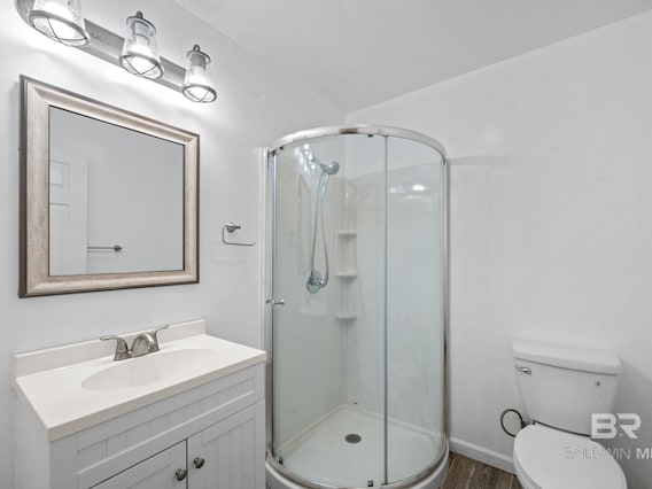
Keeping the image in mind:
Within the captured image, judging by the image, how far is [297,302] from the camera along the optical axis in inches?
73.8

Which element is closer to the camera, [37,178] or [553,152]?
[37,178]

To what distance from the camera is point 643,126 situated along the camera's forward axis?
56.8 inches

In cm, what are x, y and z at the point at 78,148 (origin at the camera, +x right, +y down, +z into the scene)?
(-93, -36, 122)

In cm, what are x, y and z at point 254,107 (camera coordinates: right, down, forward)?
(-42, -81, 185)

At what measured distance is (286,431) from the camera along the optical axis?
182 centimetres

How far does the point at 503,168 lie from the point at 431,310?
96 centimetres

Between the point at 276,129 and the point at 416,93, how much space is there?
104 centimetres

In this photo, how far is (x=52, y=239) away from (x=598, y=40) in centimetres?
264

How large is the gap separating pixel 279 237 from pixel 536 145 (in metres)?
1.57

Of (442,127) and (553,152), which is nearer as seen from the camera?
(553,152)

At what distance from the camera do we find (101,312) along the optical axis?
126 centimetres

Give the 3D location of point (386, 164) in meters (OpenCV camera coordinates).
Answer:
(0.34, -0.45, 1.73)

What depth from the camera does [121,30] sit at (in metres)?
1.32

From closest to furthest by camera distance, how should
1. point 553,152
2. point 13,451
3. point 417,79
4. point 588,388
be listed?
point 13,451 < point 588,388 < point 553,152 < point 417,79

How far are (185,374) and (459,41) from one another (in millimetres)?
2080

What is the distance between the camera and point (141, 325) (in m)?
1.37

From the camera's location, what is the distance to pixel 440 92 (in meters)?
2.08

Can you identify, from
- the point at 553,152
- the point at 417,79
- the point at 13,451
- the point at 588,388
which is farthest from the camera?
the point at 417,79

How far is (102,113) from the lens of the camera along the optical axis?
127 centimetres

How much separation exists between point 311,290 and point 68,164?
4.11 ft

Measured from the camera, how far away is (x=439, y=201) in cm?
191

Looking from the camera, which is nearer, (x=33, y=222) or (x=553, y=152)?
(x=33, y=222)
